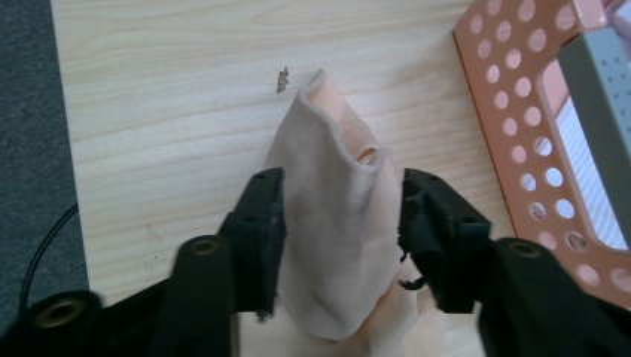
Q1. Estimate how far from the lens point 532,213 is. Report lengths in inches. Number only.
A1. 6.5

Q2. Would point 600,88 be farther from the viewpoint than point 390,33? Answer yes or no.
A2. No.

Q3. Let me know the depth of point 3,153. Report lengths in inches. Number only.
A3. 29.8

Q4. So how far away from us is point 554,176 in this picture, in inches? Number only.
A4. 5.8

